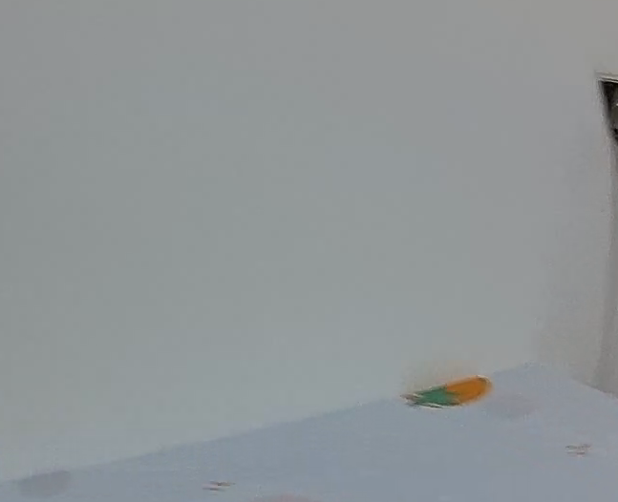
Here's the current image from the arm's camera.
[request] Is the spot at pixel [477, 236] or the spot at pixel [144, 178] the nearer one?
[reply] The spot at pixel [144, 178].
[request] how far between the spot at pixel [36, 389] and the spot at pixel [279, 105]
[cm]
[reply] Roughly 32.9 cm.
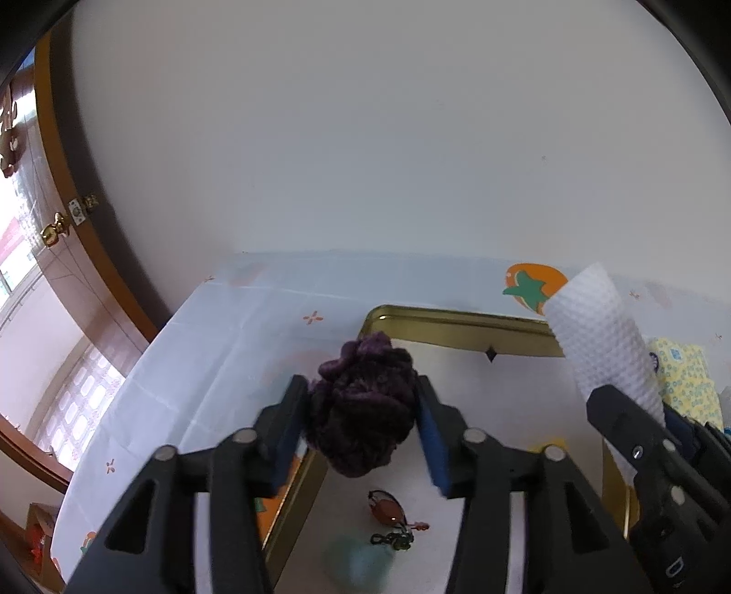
[request] Is the spot at pixel [385, 413] or the spot at pixel [287, 260] the nearer one?
[reply] The spot at pixel [385, 413].
[request] how far between the spot at pixel [345, 198] and the spot at pixel [283, 518]
[cm]
[reply] Roughly 32.6 cm.
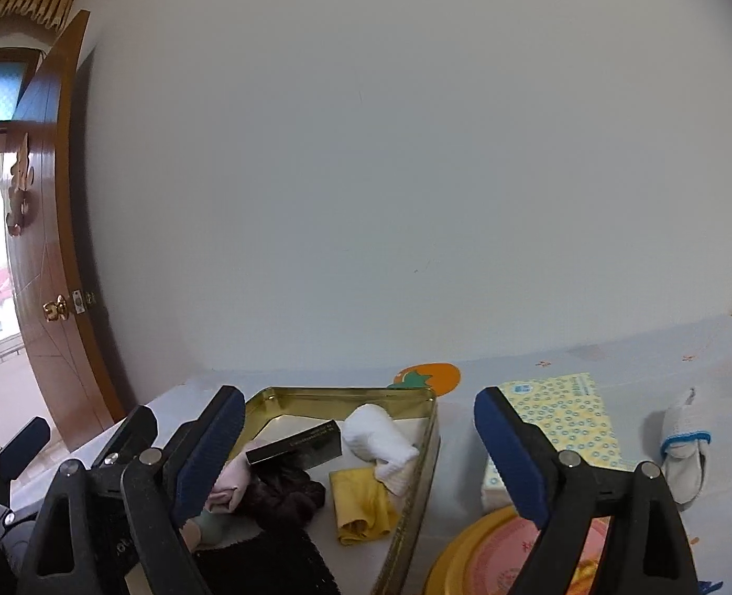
[request] Is the spot at pixel [259, 47] or the spot at pixel [137, 379] the nearer one?
[reply] The spot at pixel [259, 47].
[request] how far between the spot at pixel [112, 164] and the spot at pixel [398, 144]
[cm]
[reply] Roughly 69.9 cm.
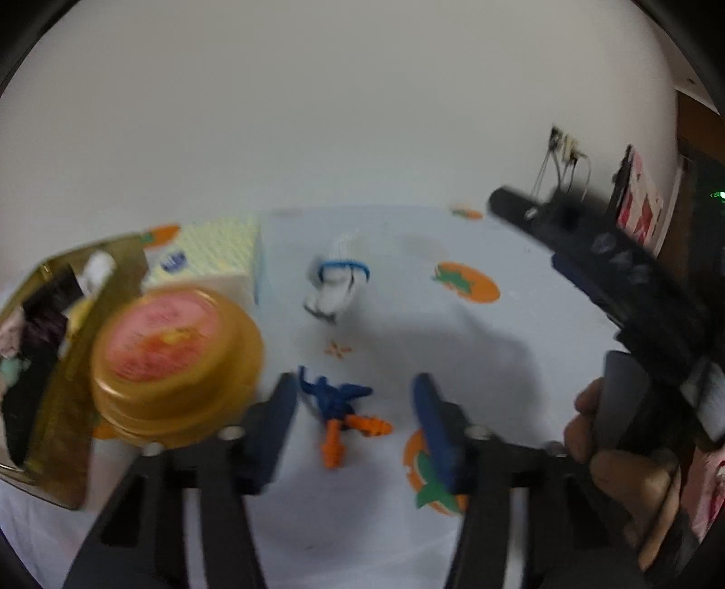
[request] Is the spot at pixel [467, 261] or the spot at pixel [481, 437] the nearer one?
[reply] The spot at pixel [481, 437].
[request] how far between the spot at pixel [368, 106] and the spot at pixel [481, 437]
[cm]
[reply] Roughly 48.7 cm.
